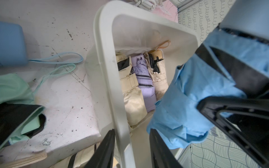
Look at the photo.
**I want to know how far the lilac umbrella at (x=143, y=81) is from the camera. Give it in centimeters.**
Roughly 26.6 cm from the viewpoint.

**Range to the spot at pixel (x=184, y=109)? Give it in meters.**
0.111 m.

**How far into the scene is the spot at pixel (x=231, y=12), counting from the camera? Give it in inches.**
Looks like 3.0 in.

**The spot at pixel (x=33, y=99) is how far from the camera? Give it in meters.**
Maybe 0.121 m.

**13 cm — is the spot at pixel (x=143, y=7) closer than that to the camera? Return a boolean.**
False

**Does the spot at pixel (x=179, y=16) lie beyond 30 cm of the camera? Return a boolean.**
True

